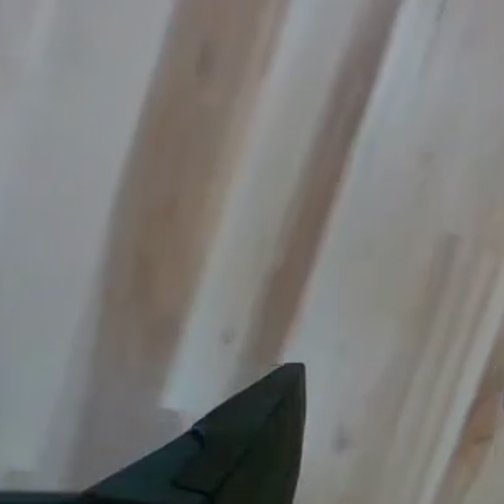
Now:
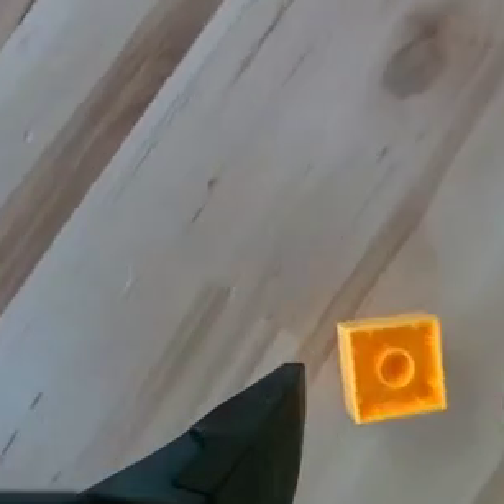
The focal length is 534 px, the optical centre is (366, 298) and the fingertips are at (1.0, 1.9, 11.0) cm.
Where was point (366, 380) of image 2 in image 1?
out of view
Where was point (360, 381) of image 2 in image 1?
out of view
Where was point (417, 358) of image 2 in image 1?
out of view
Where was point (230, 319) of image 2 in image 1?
[463, 257]
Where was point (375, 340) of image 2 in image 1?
out of view
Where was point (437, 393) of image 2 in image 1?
out of view
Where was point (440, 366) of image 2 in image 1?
out of view
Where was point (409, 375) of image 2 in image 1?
out of view
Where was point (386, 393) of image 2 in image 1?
out of view
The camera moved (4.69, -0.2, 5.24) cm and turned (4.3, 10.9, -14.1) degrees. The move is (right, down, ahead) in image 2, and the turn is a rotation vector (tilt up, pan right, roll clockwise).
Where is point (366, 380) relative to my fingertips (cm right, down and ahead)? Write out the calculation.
Same point in image 1: out of view, so can't triangulate
Estimated depth ≈ 18.1 cm
Right of the camera = (x - centre x) * depth / focal length = (366 - 366) * 18.1 / 534 = 0.0 cm
Down from the camera = (y - centre y) * depth / focal length = (380 - 298) * 18.1 / 534 = 2.8 cm
From the fingertips = (right, down, depth) - fingertips = (0.0, 2.8, 18.1) - (1.0, 1.9, 11.0) = (-1.0, 0.9, 7.1) cm
If I closed now, would that point be between the fingertips? no
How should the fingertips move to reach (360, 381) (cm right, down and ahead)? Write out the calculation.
Same point in image 1: out of view, so can't triangulate
Estimated depth ≈ 18.0 cm
Right of the camera = (x - centre x) * depth / focal length = (360 - 366) * 18.0 / 534 = -0.2 cm
Down from the camera = (y - centre y) * depth / focal length = (381 - 298) * 18.0 / 534 = 2.8 cm
From the fingertips = (right, down, depth) - fingertips = (-0.2, 2.8, 18.0) - (1.0, 1.9, 11.0) = (-1.2, 0.9, 7.0) cm
If I closed now, would that point be between the fingertips? no
